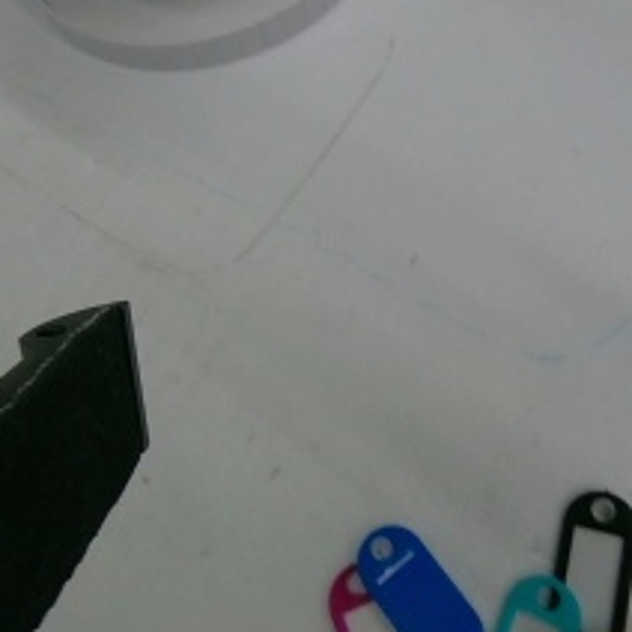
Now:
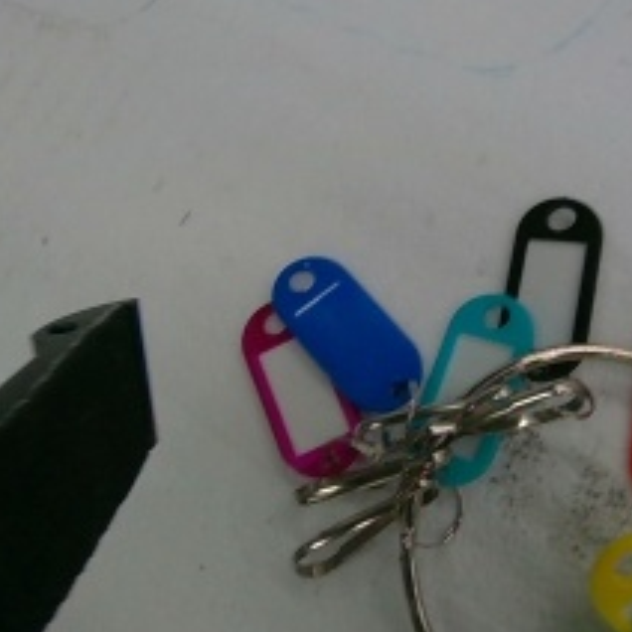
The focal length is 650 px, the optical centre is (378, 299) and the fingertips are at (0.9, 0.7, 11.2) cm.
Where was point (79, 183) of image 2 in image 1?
[178, 427]
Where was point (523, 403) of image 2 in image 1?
out of view
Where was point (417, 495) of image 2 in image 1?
out of view
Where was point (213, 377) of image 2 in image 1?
[302, 631]
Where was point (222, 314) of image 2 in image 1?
[310, 571]
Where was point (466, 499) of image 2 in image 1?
out of view
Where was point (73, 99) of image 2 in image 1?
[172, 343]
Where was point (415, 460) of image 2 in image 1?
out of view
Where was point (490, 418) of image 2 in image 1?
out of view
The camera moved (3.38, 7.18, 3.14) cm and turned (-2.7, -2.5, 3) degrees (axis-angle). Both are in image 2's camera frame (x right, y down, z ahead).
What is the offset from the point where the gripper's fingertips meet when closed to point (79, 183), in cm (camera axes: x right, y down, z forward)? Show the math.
Same point in image 1: (178, 427)
Lens distortion: small
Without the rotation = (178, 427) rotated by (2.7, 2.5, -3) degrees = (216, 403)
Disparity in y = 403 − 183 = 220 px
Pixels from centre = 403 − 299 = 104 px
Depth = (focal length × move down − pixels from centre × move ahead) ÷ disparity = (650 × 7.18 − 104 × 3.14) ÷ 220 = (4667 − 326.56) ÷ 220 = 4340.44 ÷ 220 = 19.7 cm
Right of the camera = (x − centre x) × depth ÷ focal length = (79 − 378) × 19.7 ÷ 650 = -9.1 cm
Down from the camera = (y − centre y) × depth ÷ focal length = (183 − 299) × 19.7 ÷ 650 = -3.5 cm
From the fingertips = (right, down, depth) − fingertips = (-9.1, -3.5, 19.7) − (0.9, 0.7, 11.2) = (-10.0, -4.2, 8.5) cm
Between the fingers? no
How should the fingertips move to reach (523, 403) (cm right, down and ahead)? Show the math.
Same point in image 1: out of view, so can't triangulate
Depth by eye ≈ 14.8 cm
Right of the camera = (x − centre x) × depth ÷ focal length = (523 − 378) × 14.8 ÷ 650 = 3.3 cm
Down from the camera = (y − centre y) × depth ÷ focal length = (403 − 299) × 14.8 ÷ 650 = 2.4 cm
From the fingertips = (right, down, depth) − fingertips = (3.3, 2.4, 14.8) − (0.9, 0.7, 11.2) = (2.4, 1.7, 3.6) cm
Between the fingers? no
